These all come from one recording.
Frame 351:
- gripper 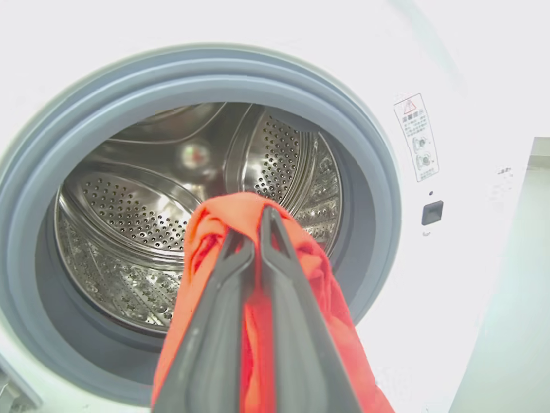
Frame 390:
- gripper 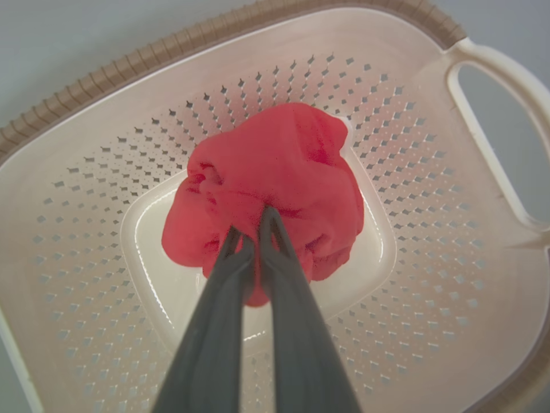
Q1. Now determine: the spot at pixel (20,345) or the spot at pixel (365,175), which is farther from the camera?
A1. the spot at pixel (365,175)

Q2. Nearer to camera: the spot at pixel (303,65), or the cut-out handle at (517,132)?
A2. the spot at pixel (303,65)

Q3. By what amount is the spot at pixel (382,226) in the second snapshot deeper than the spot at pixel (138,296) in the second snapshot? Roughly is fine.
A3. about 2 in

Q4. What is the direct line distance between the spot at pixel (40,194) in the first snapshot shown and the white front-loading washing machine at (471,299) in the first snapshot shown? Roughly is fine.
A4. about 17 in

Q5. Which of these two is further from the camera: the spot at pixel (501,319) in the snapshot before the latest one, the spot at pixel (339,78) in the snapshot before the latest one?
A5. the spot at pixel (501,319) in the snapshot before the latest one

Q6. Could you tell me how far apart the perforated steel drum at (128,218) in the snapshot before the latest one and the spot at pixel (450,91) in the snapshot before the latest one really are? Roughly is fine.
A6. about 24 in

